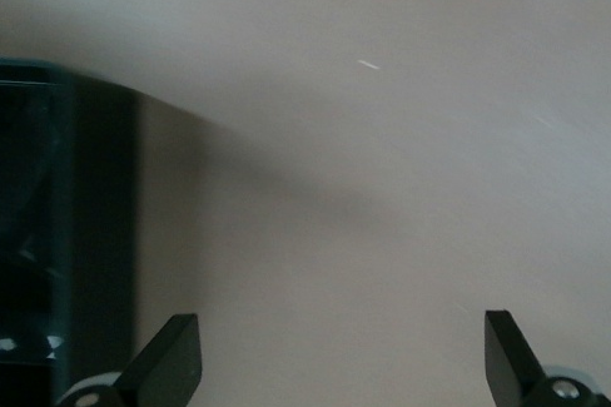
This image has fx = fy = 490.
The distance from the fingertips to the box at [35, 217] is 30.5 cm.
